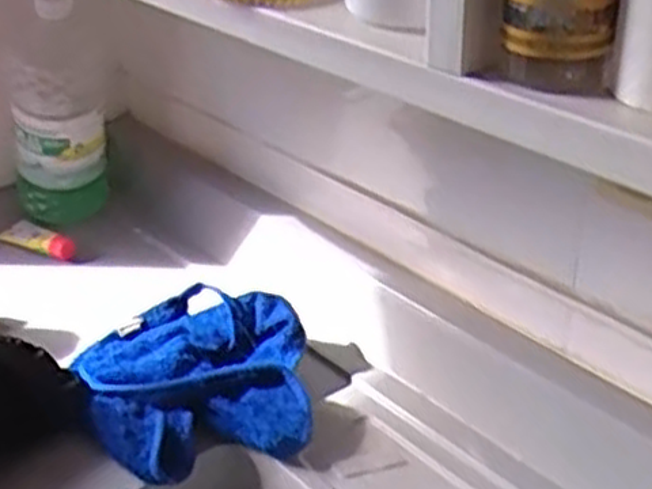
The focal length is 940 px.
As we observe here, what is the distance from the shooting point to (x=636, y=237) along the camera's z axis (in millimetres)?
634

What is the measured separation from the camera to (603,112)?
13.24 inches

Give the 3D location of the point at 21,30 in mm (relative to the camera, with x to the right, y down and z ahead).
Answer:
(-327, -229, 1005)

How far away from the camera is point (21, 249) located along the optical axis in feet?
3.295

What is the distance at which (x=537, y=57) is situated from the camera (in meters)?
0.341

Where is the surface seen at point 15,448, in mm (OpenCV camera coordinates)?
(-235, 155, 714)

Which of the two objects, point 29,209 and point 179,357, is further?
point 29,209

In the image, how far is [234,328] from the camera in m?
0.792

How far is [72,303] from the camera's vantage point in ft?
3.053

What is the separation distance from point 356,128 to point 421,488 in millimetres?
690

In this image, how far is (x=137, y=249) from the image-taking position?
1.004m

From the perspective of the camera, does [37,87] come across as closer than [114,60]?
Yes

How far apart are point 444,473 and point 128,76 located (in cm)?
65.5

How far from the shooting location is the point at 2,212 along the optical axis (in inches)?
42.26

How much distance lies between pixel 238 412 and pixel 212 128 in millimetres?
628

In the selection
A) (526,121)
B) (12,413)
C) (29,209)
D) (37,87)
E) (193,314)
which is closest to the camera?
(526,121)

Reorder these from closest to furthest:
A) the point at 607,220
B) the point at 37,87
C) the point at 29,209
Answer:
the point at 607,220
the point at 37,87
the point at 29,209

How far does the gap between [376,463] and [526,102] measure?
43.3 cm

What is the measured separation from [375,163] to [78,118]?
0.472 metres

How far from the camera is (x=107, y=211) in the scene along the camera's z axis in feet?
3.506

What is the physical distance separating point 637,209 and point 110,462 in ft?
1.404

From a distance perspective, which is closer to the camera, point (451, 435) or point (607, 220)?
point (607, 220)

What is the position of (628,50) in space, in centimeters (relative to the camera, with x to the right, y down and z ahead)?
(10.4, -6.6, 32.3)
